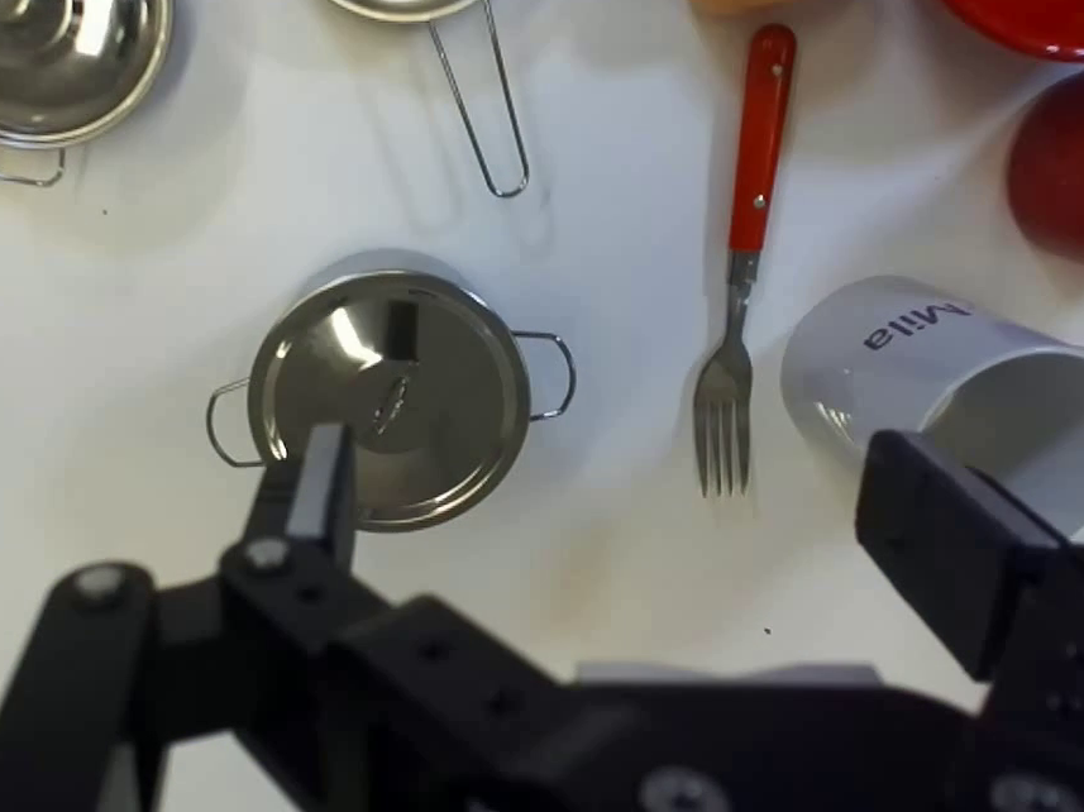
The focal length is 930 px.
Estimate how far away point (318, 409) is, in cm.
33.5
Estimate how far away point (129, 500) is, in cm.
40.7
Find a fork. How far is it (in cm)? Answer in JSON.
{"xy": [768, 76], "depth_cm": 34.7}
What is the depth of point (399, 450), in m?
0.33
